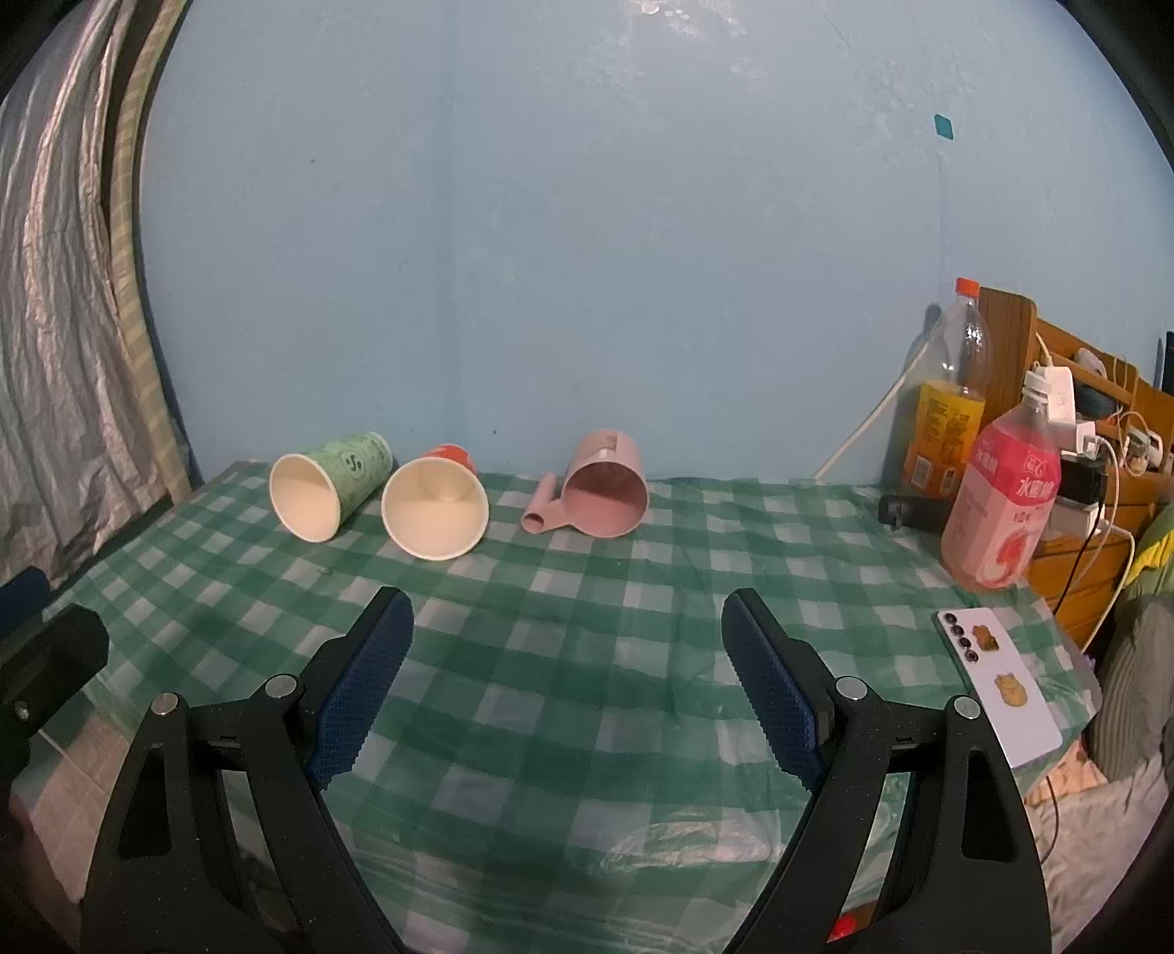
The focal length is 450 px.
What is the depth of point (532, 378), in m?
0.470
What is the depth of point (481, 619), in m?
0.301
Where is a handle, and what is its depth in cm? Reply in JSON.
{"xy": [542, 499], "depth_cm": 42.2}
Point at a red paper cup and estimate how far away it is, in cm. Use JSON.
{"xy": [436, 506], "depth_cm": 38.7}
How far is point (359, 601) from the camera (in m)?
0.309
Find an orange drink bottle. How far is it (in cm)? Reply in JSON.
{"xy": [947, 412], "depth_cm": 35.1}
